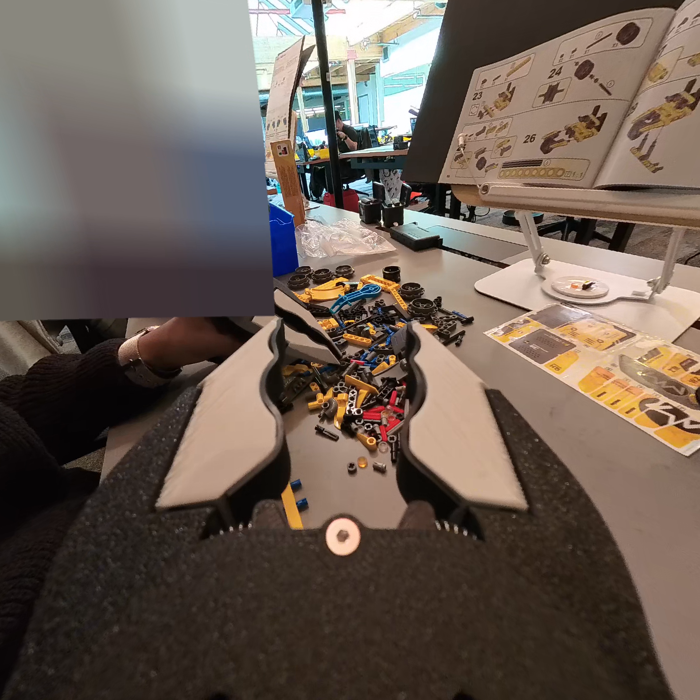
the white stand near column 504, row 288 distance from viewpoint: 43 cm
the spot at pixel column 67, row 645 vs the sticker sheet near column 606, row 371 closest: the spot at pixel column 67, row 645
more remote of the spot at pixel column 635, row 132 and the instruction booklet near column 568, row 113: the instruction booklet near column 568, row 113
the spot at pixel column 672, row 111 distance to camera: 22 cm
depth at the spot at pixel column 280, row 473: 7 cm
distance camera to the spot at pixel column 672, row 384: 26 cm
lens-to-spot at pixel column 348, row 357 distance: 34 cm
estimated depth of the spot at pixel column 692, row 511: 18 cm
